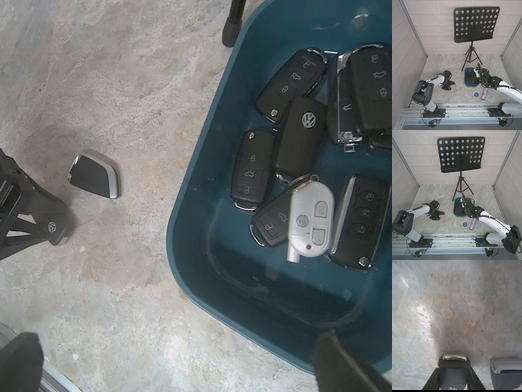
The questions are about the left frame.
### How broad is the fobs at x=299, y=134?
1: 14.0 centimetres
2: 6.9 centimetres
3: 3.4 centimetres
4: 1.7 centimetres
3: 3.4 centimetres

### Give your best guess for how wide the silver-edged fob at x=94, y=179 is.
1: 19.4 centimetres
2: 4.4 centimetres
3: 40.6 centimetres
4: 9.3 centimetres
2: 4.4 centimetres

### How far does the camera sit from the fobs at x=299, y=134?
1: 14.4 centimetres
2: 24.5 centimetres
2: 24.5 centimetres

